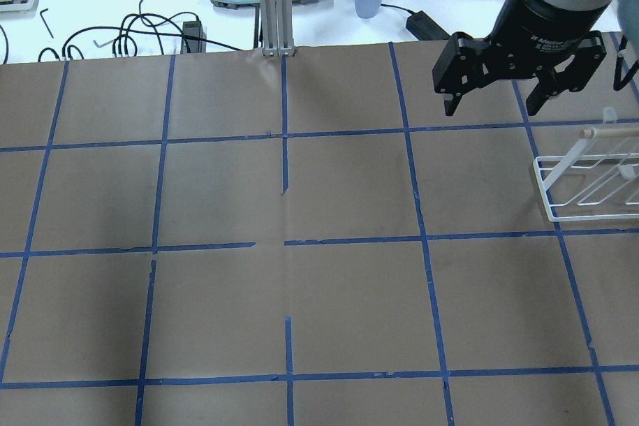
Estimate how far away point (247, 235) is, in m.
0.896
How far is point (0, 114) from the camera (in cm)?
104.5
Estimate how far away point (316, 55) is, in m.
1.062
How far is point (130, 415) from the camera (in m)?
0.774
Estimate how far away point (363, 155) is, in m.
0.951
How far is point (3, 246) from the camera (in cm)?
91.2
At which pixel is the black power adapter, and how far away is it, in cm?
(420, 24), 116.3 cm
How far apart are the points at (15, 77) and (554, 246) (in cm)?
116.3
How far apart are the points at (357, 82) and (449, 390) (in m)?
0.642
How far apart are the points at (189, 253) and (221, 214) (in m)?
0.095
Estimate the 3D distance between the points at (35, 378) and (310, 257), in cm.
50.4
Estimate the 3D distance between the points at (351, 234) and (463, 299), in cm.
22.1
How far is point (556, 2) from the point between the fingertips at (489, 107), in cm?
18.3
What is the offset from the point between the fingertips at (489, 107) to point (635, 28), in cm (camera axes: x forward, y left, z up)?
-28.4, 4.3, -4.0
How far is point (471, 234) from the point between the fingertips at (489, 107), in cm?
35.8
